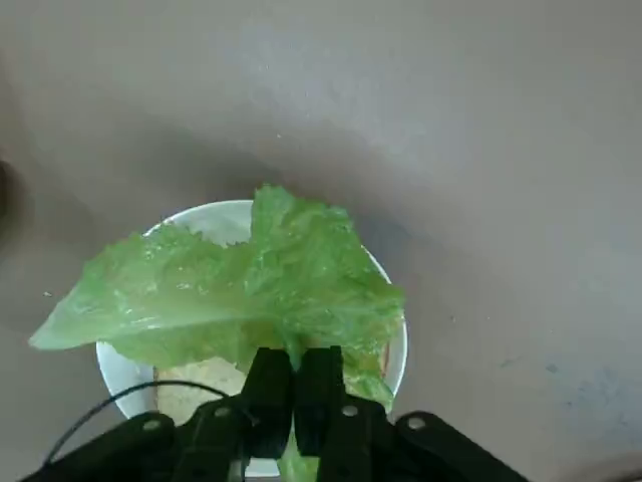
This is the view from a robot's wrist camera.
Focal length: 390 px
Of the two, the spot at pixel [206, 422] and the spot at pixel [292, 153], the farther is the spot at pixel [292, 153].
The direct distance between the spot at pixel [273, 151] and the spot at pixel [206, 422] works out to 16.0 cm.
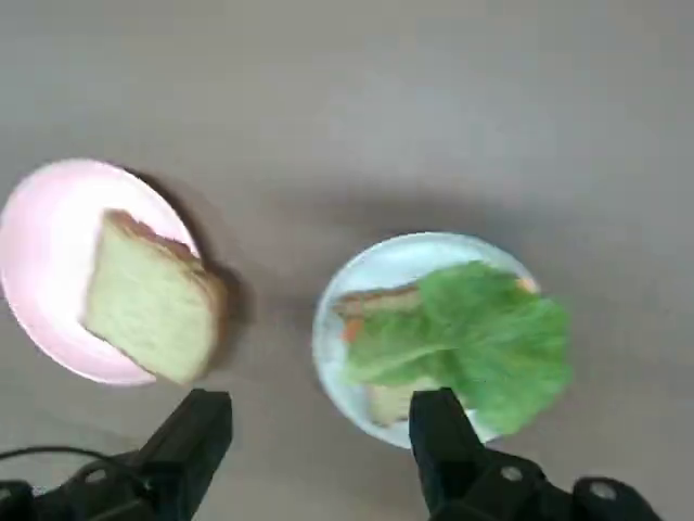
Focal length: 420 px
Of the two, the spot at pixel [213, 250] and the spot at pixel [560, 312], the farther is the spot at pixel [213, 250].
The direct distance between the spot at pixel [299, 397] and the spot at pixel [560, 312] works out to 23.2 cm.
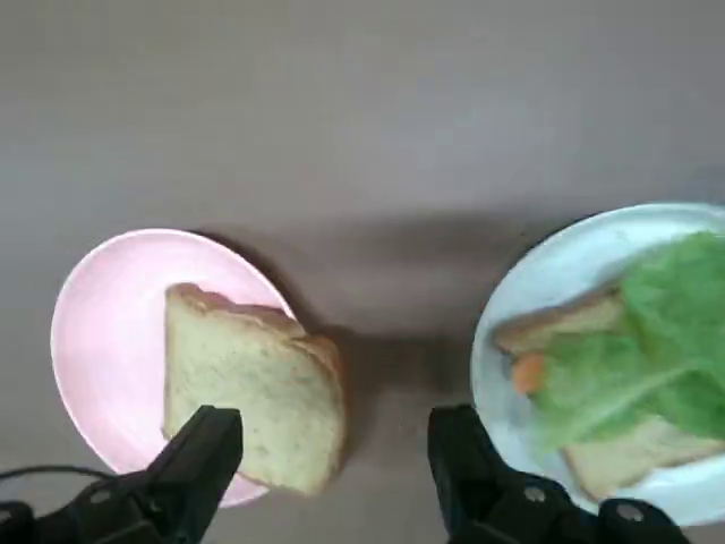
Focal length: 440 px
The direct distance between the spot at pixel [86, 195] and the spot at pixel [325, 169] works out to 18.2 cm.
